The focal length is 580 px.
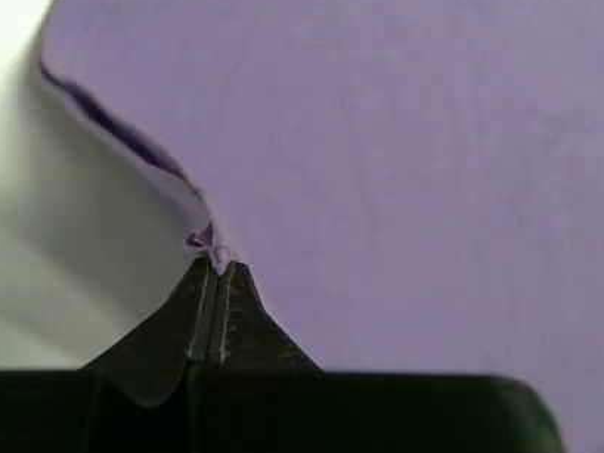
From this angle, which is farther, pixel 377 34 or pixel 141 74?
pixel 377 34

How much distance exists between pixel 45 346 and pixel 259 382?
20.8cm

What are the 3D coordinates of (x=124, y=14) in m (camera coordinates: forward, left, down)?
(0.221, 0.070, -0.084)

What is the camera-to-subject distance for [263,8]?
10.30 inches

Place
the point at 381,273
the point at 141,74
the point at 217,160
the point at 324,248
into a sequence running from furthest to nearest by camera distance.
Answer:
the point at 381,273
the point at 324,248
the point at 217,160
the point at 141,74

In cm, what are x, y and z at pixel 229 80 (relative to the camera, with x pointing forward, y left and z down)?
(25.6, 3.3, -6.5)

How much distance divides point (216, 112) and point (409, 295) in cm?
17.0

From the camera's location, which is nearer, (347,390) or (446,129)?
(347,390)

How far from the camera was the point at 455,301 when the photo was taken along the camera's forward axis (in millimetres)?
385

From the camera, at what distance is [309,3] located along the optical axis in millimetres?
278

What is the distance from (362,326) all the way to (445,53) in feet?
0.54

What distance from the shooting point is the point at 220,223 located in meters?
0.26

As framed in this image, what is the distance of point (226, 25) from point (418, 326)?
0.21 meters

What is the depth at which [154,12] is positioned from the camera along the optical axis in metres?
0.23

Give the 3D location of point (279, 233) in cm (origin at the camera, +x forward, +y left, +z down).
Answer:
(28.6, 1.1, 0.3)

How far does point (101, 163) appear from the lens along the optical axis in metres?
0.22

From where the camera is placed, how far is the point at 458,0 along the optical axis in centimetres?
34.7

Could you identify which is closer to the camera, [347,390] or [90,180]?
[347,390]

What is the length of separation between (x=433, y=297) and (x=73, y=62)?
0.832ft

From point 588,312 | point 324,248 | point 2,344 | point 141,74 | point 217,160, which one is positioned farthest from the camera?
point 588,312

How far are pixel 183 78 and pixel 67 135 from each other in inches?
2.20

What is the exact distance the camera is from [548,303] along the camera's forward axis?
45.8 centimetres

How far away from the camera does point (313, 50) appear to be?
0.931 feet
